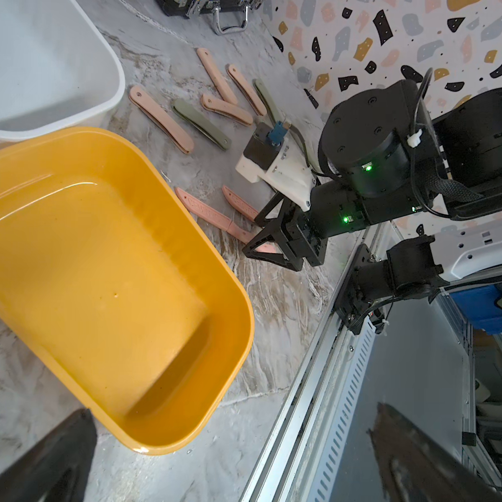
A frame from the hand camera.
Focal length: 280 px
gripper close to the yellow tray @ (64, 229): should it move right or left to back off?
right
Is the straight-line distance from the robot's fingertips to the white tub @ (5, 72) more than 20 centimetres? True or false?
true
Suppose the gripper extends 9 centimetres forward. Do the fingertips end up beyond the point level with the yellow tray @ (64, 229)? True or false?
false
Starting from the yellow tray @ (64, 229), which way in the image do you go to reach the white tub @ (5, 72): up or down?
up
